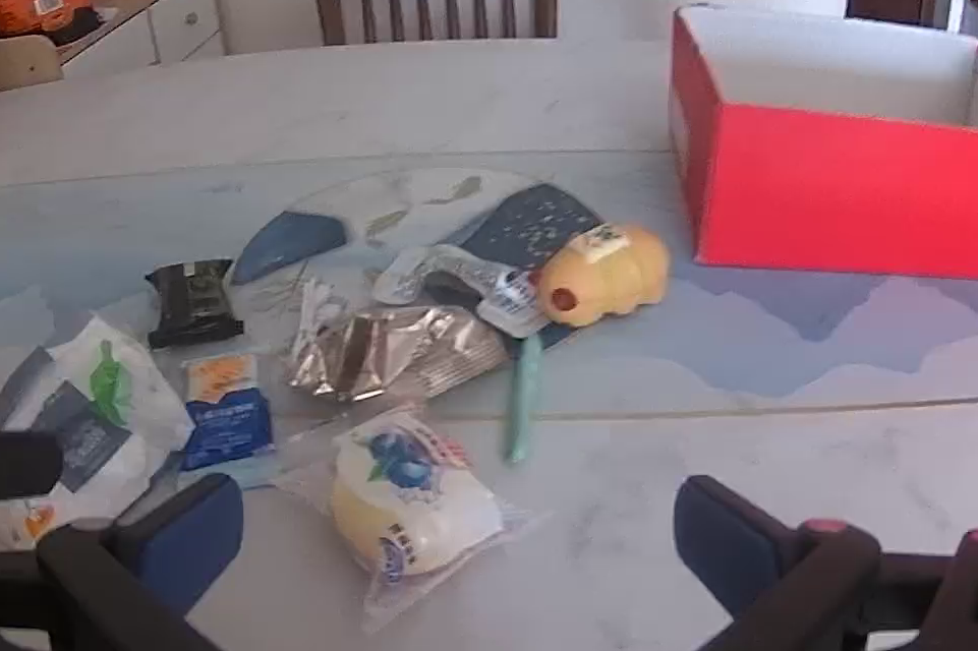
Tracing a straight line with your finger from the wrapped yellow bun toward the blue sachet near (227, 416), do you move left or right?
Left.

Starting from the centre of the picture, which direction leads toward the black packet near (189, 303), right or left?
Left.

In a nearest-first ordering of the wrapped yellow bun and the black packet near (189, 303) by distance from the camera, would placing the black packet near (189, 303) first be correct or wrong?
Wrong.

For an arm entering from the left edge of the camera's view, which of the white tissue pack or the wrapped yellow bun is first in line?
The white tissue pack.

Coming at the yellow toy from the same side as the white tissue pack: is that the left or right in the camera image?
Left.

